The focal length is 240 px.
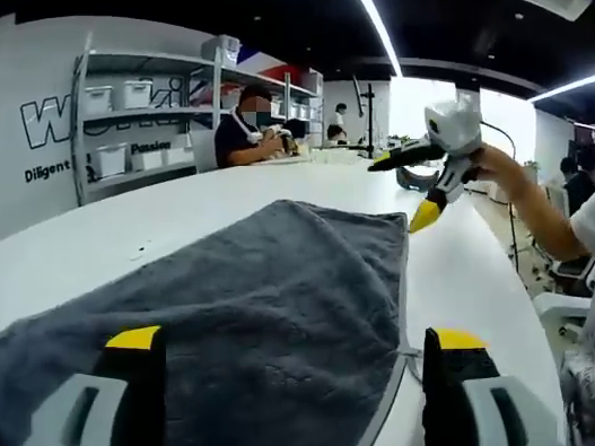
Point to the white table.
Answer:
(464, 278)

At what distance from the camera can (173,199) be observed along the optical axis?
0.65 m

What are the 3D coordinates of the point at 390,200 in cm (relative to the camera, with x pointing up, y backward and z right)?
(6.4, -63.6, 26.1)

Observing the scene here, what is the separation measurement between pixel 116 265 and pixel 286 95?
12.715 feet

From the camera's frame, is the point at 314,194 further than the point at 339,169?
No

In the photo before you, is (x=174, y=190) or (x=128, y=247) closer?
(x=128, y=247)

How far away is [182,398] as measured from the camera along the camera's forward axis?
0.12 metres

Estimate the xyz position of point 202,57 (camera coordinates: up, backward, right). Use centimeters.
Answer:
(212.3, -233.8, -123.1)

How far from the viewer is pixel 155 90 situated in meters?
2.13

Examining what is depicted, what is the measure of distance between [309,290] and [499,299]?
0.25 m

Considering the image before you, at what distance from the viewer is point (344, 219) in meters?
0.46

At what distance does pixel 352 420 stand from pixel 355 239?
287mm

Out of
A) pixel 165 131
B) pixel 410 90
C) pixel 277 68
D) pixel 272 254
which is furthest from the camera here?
pixel 410 90

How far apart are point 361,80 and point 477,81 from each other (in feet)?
10.70

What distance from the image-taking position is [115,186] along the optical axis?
6.199 feet

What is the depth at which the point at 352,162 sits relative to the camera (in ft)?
4.82

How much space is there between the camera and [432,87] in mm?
4721

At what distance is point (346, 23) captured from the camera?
8.886ft
